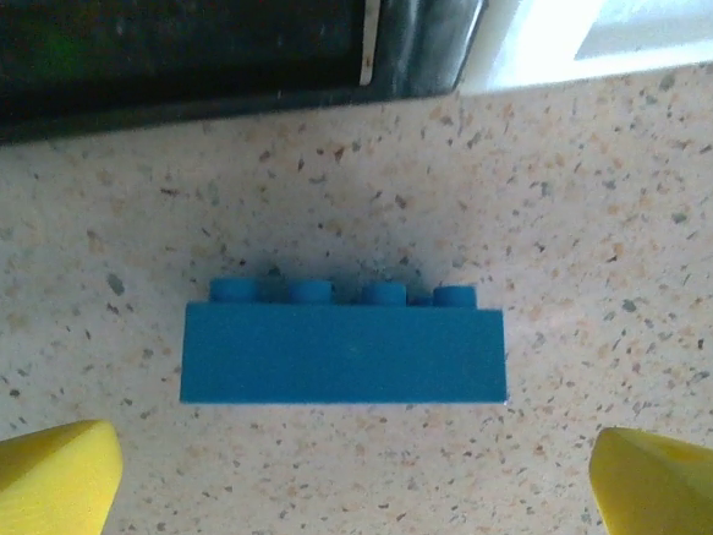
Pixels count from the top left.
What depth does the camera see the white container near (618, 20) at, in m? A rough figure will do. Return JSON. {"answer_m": 0.07}
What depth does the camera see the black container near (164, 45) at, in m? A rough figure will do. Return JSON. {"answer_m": 0.06}
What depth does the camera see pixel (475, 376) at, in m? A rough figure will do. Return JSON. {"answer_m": 0.09}
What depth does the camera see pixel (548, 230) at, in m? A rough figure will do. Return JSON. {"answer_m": 0.12}
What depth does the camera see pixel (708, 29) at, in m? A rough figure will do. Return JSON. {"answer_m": 0.07}
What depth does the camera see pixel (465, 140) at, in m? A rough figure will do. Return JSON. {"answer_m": 0.11}
